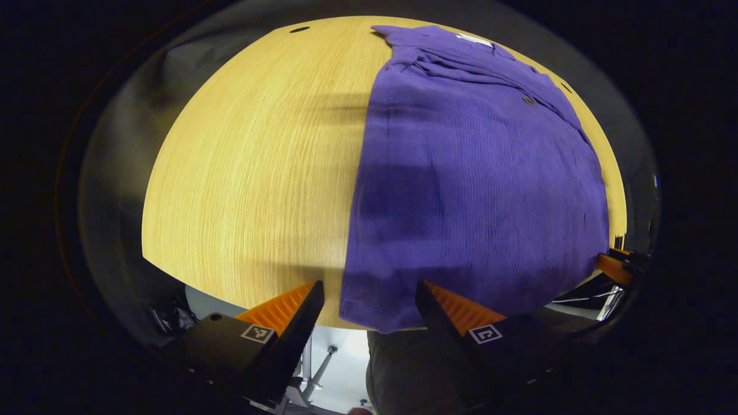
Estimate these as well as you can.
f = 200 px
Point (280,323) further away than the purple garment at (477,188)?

no

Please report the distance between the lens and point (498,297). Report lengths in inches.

4.8 inches

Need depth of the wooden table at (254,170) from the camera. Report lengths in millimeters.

159 millimeters

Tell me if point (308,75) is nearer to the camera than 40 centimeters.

yes

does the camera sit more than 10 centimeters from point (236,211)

yes

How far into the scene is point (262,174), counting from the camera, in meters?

0.158 meters

